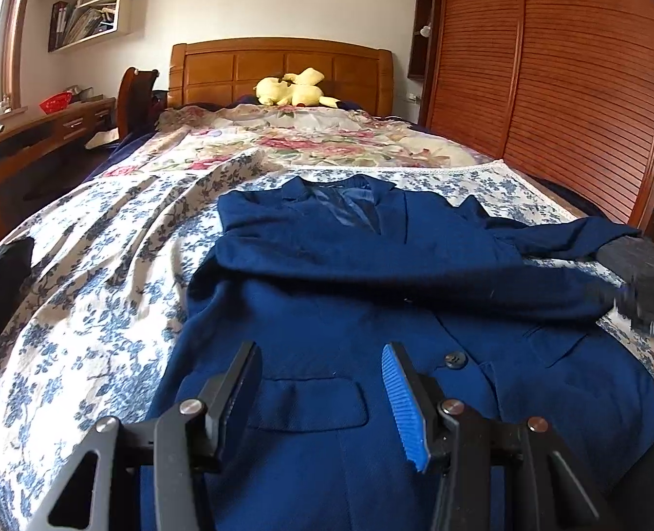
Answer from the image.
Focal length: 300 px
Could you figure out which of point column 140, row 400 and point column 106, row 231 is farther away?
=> Point column 106, row 231
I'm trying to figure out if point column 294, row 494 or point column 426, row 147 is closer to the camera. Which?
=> Point column 294, row 494
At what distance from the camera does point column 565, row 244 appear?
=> 44 centimetres
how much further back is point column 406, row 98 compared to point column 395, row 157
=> 102 centimetres
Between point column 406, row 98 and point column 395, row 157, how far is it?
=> 141 centimetres
